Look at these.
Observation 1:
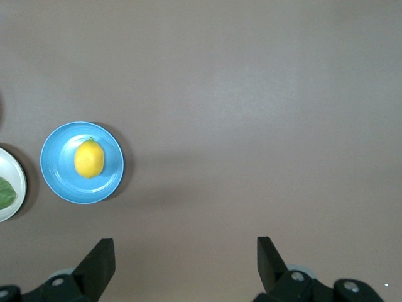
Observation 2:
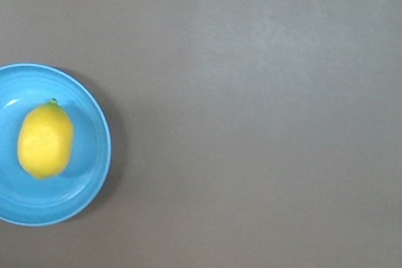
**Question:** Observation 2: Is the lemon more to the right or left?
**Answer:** left

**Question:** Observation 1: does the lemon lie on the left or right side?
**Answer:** left

